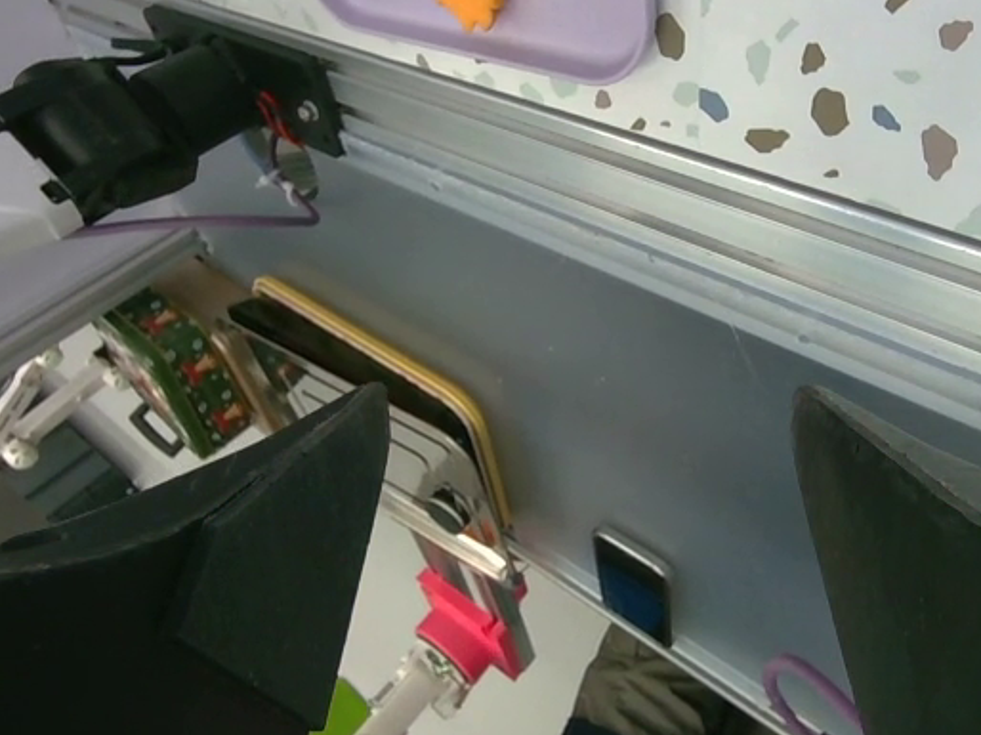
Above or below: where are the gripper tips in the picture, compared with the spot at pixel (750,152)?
below
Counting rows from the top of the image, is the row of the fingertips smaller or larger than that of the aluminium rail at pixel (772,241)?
larger
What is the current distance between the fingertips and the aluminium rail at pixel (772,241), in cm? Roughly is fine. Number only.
20
